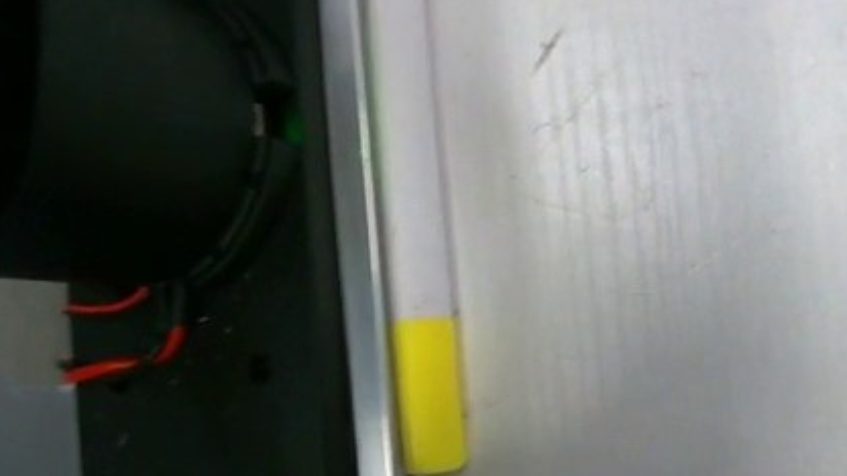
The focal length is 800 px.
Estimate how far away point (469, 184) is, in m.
0.161
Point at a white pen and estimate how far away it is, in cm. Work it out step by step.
Location: (406, 165)
Opposite edges: (378, 171), (445, 165)
Apparent size = √((445 - 378)² + (171 - 165)²) = 67 px
Actual size ≈ 1.3 cm
Distance from the camera = focal length · actual size / apparent size = 800 · 1.3 / 67 = 15.5 cm
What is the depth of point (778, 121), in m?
0.137
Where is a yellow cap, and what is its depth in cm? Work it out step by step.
Location: (428, 397)
Opposite edges: (423, 317), (436, 475)
Apparent size = √((436 - 423)² + (475 - 317)²) = 159 px
Actual size ≈ 3.1 cm
Distance from the camera = focal length · actual size / apparent size = 800 · 3.1 / 159 = 15.6 cm
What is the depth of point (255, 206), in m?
0.158
